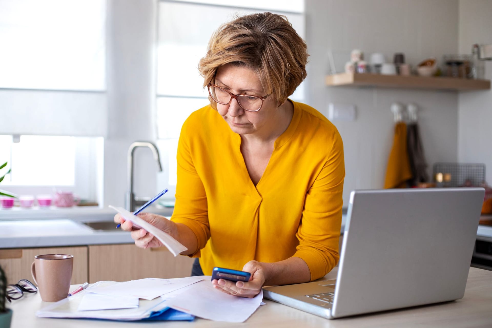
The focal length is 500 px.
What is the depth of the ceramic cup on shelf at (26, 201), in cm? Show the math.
Opposite edges: (18, 200), (34, 200)
Physical size ≈ 8.0 cm
Size in pixels = 34 − 18 = 16 px
Depth = focal length × physical size ÷ size in pixels = 500 × 8.0 ÷ 16 = 250.0 cm
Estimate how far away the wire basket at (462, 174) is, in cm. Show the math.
Opposite edges: (432, 174), (485, 174)
Physical size ≈ 36.8 cm
Size in pixels = 485 − 432 = 53 px
Depth = focal length × physical size ÷ size in pixels = 500 × 36.8 ÷ 53 = 347.2 cm
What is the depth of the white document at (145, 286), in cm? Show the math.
Opposite edges: (90, 287), (192, 283)
Physical size ≈ 23.1 cm
Size in pixels = √((192 − 90)² + (287 − 283)²) = 102 px
Depth = focal length × physical size ÷ size in pixels = 500 × 23.1 ÷ 102 = 113.2 cm
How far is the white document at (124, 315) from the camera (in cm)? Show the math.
Opposite edges: (47, 304), (167, 308)
Physical size ≈ 22.9 cm
Size in pixels = √((167 − 47)² + (308 − 304)²) = 120 px
Depth = focal length × physical size ÷ size in pixels = 500 × 22.9 ÷ 120 = 95.4 cm
